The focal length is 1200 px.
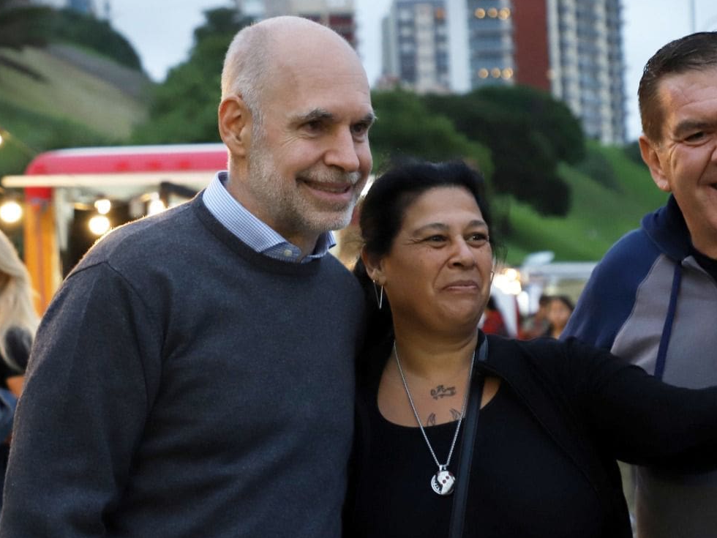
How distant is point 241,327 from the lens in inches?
104

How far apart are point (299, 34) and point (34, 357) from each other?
0.96m

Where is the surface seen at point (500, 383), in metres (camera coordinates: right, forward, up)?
(0.34, 2.91, -0.28)

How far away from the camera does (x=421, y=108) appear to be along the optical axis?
64397 millimetres

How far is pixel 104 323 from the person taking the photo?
251 centimetres

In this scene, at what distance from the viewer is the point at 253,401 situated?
2595mm

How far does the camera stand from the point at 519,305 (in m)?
30.9

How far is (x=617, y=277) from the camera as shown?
3.23 meters

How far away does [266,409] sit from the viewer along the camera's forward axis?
2.60 meters

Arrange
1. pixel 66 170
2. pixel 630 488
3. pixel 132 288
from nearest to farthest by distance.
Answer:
pixel 132 288, pixel 630 488, pixel 66 170

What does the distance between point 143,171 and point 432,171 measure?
10.1m

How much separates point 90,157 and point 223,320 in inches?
439

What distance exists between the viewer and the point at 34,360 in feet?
8.49

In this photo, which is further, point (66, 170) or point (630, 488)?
point (66, 170)

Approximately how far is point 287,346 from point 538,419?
2.00ft

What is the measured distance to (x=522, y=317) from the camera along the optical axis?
88.9ft

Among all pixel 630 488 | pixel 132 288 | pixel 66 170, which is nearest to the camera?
pixel 132 288

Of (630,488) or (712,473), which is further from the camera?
(630,488)

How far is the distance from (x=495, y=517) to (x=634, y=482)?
761 millimetres

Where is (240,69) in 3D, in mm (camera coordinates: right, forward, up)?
(-288, 2922, 488)

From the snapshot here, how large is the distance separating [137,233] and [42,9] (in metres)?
52.7

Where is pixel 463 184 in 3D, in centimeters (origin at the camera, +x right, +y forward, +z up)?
(28, 314, 22)

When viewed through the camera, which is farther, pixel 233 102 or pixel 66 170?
pixel 66 170
